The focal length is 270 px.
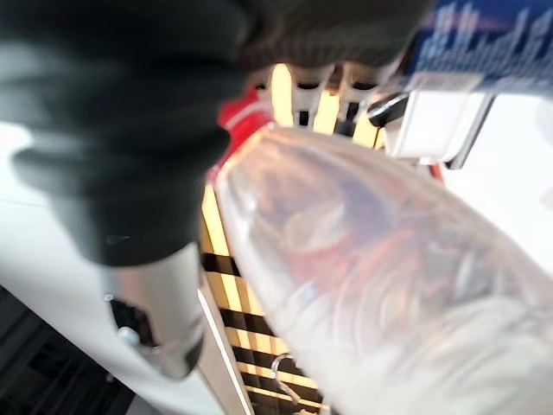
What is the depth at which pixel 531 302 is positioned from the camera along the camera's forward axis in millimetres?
74

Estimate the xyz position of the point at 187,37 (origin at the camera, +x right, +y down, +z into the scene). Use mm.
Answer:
(-14, -32, 49)

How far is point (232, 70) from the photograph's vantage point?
58mm

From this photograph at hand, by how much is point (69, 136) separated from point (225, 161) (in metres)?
0.053

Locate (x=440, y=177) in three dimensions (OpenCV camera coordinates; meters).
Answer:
(0.279, -0.067, 0.437)

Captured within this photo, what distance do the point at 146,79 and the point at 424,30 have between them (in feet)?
0.452

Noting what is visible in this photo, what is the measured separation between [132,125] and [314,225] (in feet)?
0.190

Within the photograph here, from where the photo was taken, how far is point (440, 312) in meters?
0.074

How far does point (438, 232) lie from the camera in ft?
0.272

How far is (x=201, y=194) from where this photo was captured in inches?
2.88

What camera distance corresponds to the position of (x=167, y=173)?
2.40 inches

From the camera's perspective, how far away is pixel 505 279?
0.076 m

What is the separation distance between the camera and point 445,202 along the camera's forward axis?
0.087 m

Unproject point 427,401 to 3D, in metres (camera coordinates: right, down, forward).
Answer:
(0.047, 0.052, 0.078)

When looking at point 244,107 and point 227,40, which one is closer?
point 227,40

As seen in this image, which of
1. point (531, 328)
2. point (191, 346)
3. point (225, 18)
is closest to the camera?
point (225, 18)

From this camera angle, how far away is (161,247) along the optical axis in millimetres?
73

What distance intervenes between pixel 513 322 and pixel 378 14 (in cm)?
8.6

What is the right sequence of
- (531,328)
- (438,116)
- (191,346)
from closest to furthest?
(531,328), (191,346), (438,116)

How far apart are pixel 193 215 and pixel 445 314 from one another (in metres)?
0.073

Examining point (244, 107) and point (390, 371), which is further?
point (244, 107)

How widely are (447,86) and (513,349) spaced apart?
0.133 metres

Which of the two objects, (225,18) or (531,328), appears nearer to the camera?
(225,18)
